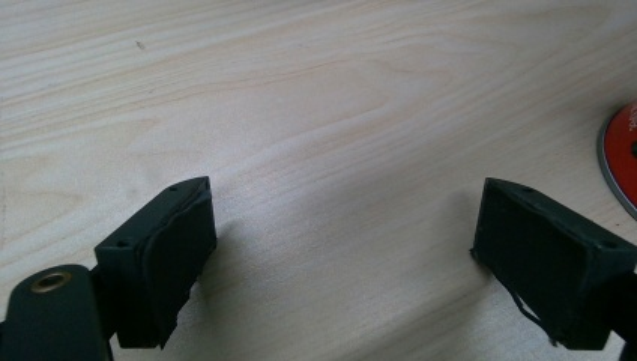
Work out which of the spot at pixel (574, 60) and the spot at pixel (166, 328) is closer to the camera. the spot at pixel (166, 328)
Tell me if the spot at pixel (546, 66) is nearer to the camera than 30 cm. yes
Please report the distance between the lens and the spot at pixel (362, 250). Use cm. about 10.4 cm
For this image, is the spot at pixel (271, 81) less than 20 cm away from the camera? yes
